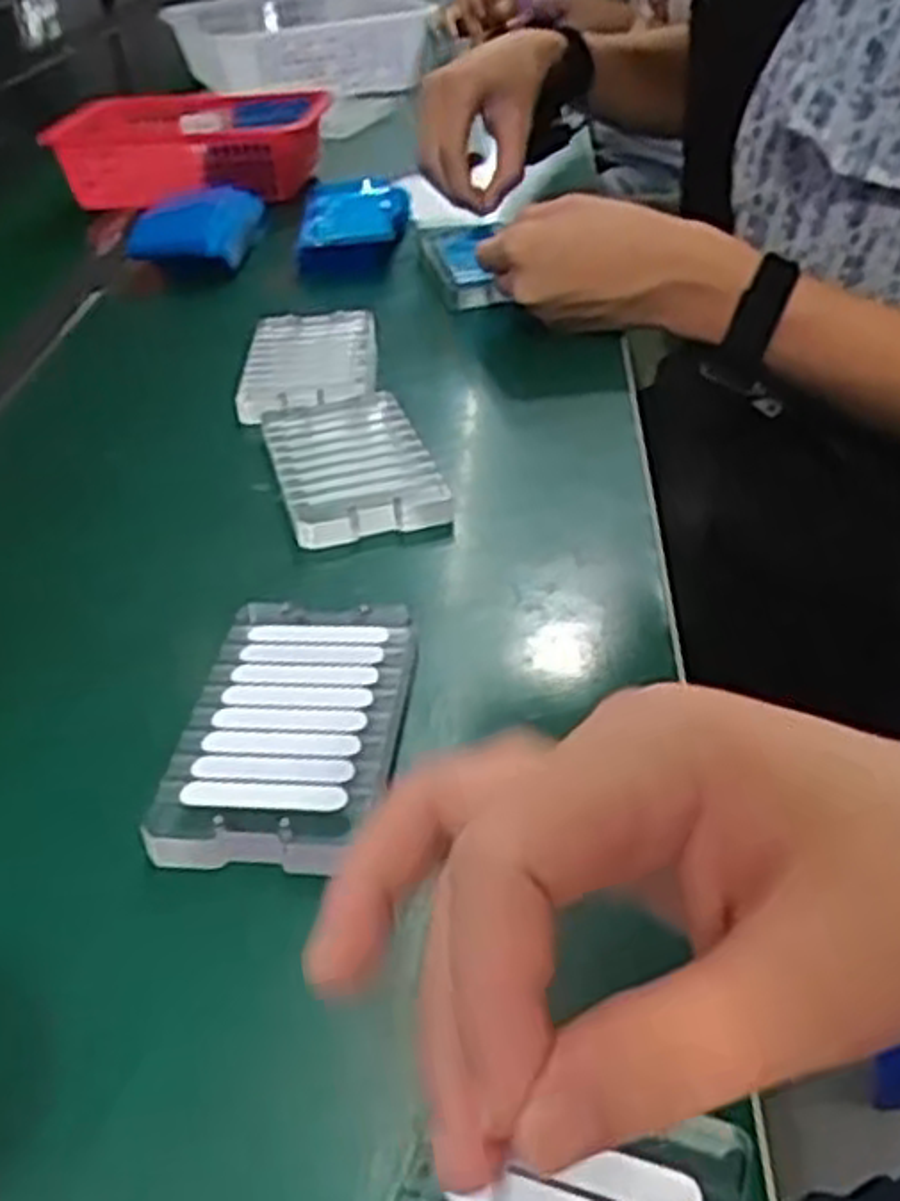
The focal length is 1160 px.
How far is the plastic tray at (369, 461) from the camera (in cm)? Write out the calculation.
Opposite edges: (281, 496), (438, 463)
Real size ≈ 7.4 cm
Size in pixels = √((438 - 281)² + (496 - 463)²) = 160 px
Distance = focal length · real size / size in pixels = 1160 · 7.4 / 160 = 53.6 cm
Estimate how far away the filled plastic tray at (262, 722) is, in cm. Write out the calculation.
Opposite edges: (404, 606), (153, 865)
Real size ≈ 11.9 cm
Size in pixels = √((404 - 153)² + (865 - 606)²) = 361 px
Distance = focal length · real size / size in pixels = 1160 · 11.9 / 361 = 38.2 cm
